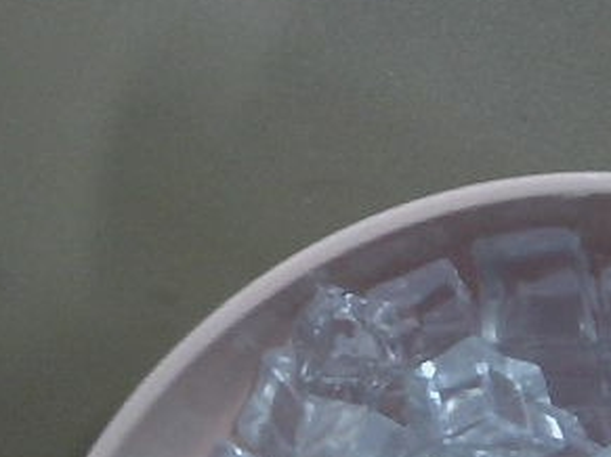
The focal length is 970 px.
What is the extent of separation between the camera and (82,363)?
0.262m

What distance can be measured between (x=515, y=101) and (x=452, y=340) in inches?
3.05

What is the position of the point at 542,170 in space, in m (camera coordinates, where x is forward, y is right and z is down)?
(0.259, 0.064, -0.016)

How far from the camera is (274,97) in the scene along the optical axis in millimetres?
257

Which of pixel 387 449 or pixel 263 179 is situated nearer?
pixel 387 449

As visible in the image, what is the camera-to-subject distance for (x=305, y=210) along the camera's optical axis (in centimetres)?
25.9

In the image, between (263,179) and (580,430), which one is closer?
(580,430)

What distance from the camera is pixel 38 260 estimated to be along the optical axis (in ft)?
0.852

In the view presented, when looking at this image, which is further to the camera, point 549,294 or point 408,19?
point 408,19

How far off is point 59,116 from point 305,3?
7.2cm

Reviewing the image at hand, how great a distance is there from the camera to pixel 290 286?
0.165 metres

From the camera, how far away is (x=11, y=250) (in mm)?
260

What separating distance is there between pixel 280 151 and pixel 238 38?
0.106 ft

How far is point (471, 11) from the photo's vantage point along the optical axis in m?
0.256

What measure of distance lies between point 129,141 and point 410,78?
3.02 inches

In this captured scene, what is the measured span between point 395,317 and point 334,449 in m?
0.032

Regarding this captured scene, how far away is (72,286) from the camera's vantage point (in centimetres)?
26.0

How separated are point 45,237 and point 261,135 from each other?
0.208ft

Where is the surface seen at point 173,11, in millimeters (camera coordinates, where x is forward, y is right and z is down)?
(255, -35, -58)

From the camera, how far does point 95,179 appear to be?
25.8cm

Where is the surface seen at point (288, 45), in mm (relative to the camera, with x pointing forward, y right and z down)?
(256, -4, -49)
